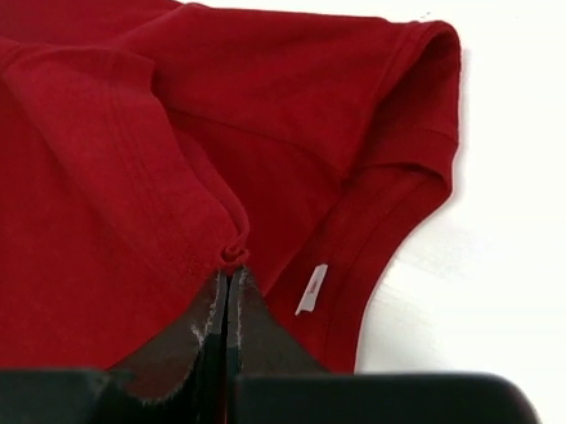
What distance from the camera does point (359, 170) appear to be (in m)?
0.254

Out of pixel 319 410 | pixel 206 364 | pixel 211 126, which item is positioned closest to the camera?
pixel 319 410

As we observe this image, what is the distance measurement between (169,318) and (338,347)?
0.095 meters

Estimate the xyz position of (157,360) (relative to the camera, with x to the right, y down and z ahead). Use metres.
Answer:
(-0.020, 0.024, 0.081)

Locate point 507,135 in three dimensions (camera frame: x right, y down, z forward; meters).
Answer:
(0.107, -0.037, 0.250)

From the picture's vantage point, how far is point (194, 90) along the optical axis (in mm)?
263

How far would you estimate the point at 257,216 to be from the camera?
25.2cm

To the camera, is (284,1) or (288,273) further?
(284,1)

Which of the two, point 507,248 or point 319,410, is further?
point 507,248

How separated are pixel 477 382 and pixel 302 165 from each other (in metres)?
0.222

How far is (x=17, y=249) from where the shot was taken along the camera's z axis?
317mm

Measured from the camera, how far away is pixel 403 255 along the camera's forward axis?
251 millimetres

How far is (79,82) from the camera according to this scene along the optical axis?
22.2 centimetres

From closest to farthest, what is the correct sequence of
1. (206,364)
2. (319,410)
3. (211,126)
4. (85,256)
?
(319,410), (206,364), (211,126), (85,256)

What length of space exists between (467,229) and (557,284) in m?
0.044

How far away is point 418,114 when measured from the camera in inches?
9.88

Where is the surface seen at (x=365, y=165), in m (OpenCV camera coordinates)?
(0.041, -0.023, 0.254)

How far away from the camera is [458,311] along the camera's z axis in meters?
0.239

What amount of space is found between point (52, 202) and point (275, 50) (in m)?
0.176

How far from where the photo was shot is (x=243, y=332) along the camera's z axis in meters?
0.096

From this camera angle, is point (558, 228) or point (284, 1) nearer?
point (558, 228)

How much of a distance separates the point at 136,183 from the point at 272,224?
0.077 m

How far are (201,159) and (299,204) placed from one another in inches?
2.21
